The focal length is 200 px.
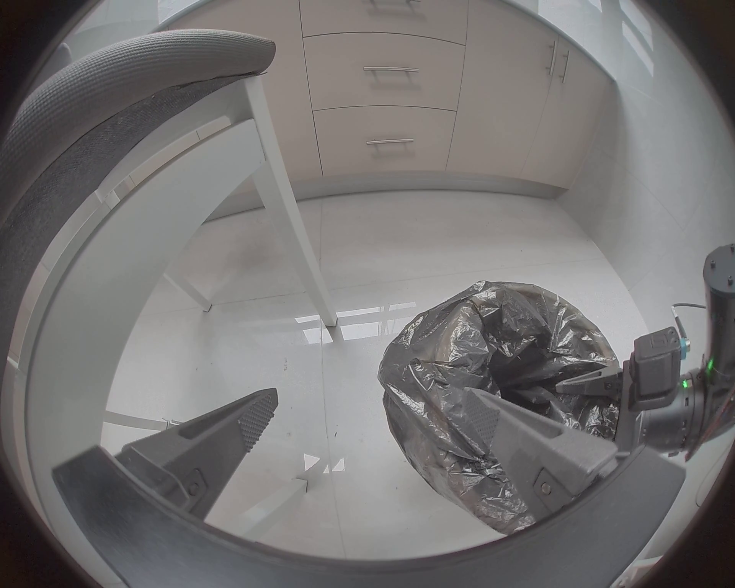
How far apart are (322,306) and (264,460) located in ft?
1.052

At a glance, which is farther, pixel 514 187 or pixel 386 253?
pixel 514 187

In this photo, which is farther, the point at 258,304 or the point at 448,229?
the point at 448,229

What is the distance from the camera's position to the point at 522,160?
0.580 metres

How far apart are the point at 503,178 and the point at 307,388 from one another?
1.068m

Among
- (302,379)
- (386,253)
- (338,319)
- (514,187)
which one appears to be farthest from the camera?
(514,187)

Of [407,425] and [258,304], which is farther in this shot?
[258,304]

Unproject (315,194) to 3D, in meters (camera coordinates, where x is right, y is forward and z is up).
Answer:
(-0.202, 0.730, 0.405)

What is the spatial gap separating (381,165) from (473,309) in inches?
25.51

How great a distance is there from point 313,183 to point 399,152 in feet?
1.095

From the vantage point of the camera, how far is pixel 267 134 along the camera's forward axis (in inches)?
4.98

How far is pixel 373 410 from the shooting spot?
0.335 metres

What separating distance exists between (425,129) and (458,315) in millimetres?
664

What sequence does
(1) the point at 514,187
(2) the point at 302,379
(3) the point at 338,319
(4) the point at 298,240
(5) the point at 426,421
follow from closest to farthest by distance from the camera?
(5) the point at 426,421
(4) the point at 298,240
(2) the point at 302,379
(3) the point at 338,319
(1) the point at 514,187

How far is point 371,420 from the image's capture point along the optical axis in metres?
0.325

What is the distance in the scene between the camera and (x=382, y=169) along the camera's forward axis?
628 mm

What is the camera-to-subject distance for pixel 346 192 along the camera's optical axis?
0.748m

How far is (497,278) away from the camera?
497mm

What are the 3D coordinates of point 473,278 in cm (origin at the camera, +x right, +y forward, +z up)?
(29.5, 50.0, 4.6)

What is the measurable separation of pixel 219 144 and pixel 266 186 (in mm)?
78

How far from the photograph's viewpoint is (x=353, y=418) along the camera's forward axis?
1.074 ft

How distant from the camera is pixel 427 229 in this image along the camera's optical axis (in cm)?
61.5

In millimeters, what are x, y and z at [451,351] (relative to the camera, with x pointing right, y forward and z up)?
(67, 143, -44)
